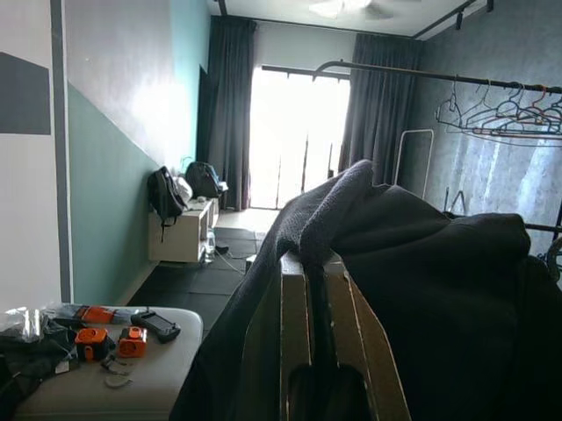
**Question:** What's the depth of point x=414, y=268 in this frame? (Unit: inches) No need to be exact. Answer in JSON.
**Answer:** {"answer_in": 5}

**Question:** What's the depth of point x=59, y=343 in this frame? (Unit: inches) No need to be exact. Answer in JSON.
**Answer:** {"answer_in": 40}

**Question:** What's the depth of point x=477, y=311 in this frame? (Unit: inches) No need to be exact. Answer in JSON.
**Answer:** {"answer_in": 5}

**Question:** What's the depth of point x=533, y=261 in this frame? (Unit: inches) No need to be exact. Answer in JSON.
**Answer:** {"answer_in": 5}

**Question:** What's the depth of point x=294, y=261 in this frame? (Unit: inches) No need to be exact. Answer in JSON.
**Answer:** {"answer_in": 3}

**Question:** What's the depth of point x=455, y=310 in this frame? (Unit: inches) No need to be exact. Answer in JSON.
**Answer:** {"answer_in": 4}

